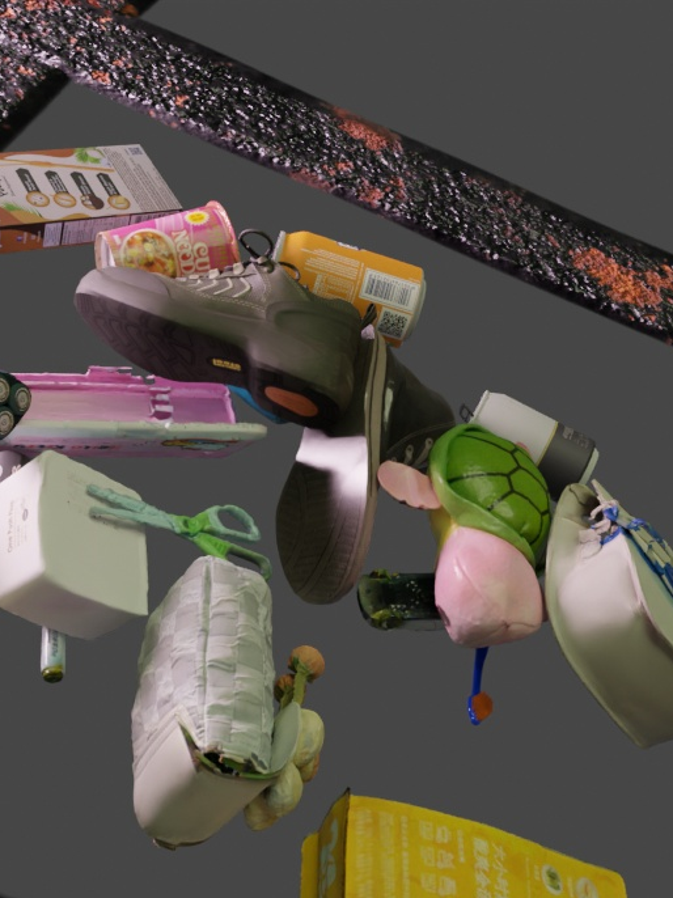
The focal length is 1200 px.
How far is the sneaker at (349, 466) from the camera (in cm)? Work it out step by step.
Edges: (413, 372), (287, 579)
Physical size across the view ~ 19.6 cm
Size in the image = sqrt((413 - 287)**2 + (579 - 372)**2) = 242 px
Distance = focal length * physical size / size in the image = 1200 * 19.6 / 242 = 97.2 cm
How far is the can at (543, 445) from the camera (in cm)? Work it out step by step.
Edges: (485, 390), (586, 481)
Physical size across the view ~ 12.1 cm
Size in the image = sqrt((586 - 485)**2 + (481 - 390)**2) = 136 px
Distance = focal length * physical size / size in the image = 1200 * 12.1 / 136 = 106.8 cm
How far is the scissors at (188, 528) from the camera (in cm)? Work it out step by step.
Edges: (87, 493), (265, 556)
Physical size across the view ~ 13.7 cm
Size in the image = sqrt((265 - 87)**2 + (556 - 493)**2) = 189 px
Distance = focal length * physical size / size in the image = 1200 * 13.7 / 189 = 87.0 cm
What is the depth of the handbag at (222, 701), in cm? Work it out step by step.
Edges: (216, 556), (173, 848)
Physical size across the view ~ 19.3 cm
Size in the image = sqrt((216 - 173)**2 + (848 - 556)**2) = 295 px
Distance = focal length * physical size / size in the image = 1200 * 19.3 / 295 = 78.5 cm
